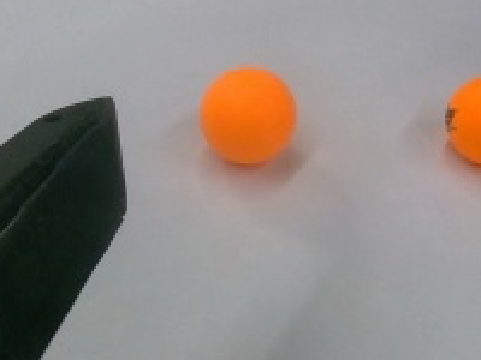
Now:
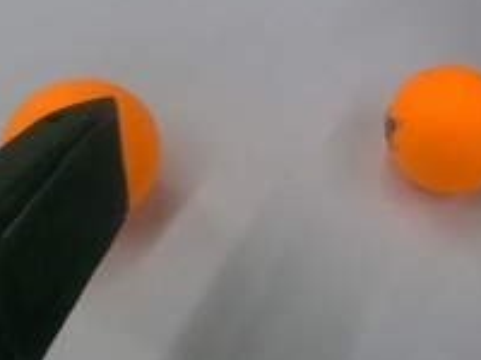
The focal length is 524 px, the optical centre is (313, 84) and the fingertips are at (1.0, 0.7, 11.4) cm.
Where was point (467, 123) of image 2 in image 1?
out of view
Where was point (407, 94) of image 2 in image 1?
[462, 92]
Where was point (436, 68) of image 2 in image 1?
out of view
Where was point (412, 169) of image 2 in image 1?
[464, 145]
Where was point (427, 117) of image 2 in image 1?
[476, 107]
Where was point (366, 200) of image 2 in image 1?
[431, 170]
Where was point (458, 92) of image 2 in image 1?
out of view
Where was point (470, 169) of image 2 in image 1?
out of view
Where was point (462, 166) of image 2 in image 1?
out of view
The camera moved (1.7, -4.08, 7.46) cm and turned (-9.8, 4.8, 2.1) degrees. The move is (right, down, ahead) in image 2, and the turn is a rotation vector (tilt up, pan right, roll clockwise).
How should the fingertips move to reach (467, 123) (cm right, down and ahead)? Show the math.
Match in image 1: out of view, so can't triangulate
Estimated depth ≈ 14.8 cm
Right of the camera = (x − centre x) × depth / focal length = (467 − 313) × 14.8 / 524 = 4.3 cm
Down from the camera = (y − centre y) × depth / focal length = (123 − 84) × 14.8 / 524 = 1.1 cm
From the fingertips = (right, down, depth) − fingertips = (4.3, 1.1, 14.8) − (1.0, 0.7, 11.4) = (3.3, 0.4, 3.4) cm
Between the fingers? no
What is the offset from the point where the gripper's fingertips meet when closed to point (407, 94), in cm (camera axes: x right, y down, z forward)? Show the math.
Match in image 1: (462, 92)
Lens distortion: small
Without the rotation = (462, 92) rotated by (9.8, -4.8, -2.1) degrees = (416, -2)
Disparity in y = -2 − 94 = -96 px
Pixels from centre = -2 − 84 = -86 px
Depth = (focal length × move down − pixels from centre × move ahead) / disparity = (524 × (-4.08) − (-86) × 7.46) / (-96) = (-2137.92 − (-641.56)) / (-96) = -1496.36 / (-96) = 15.6 cm
Right of the camera = (x − centre x) × depth / focal length = (407 − 313) × 15.6 / 524 = 2.8 cm
Down from the camera = (y − centre y) × depth / focal length = (94 − 84) × 15.6 / 524 = 0.3 cm
From the fingertips = (right, down, depth) − fingertips = (2.8, 0.3, 15.6) − (1.0, 0.7, 11.4) = (1.8, -0.4, 4.2) cm
Between the fingers? no
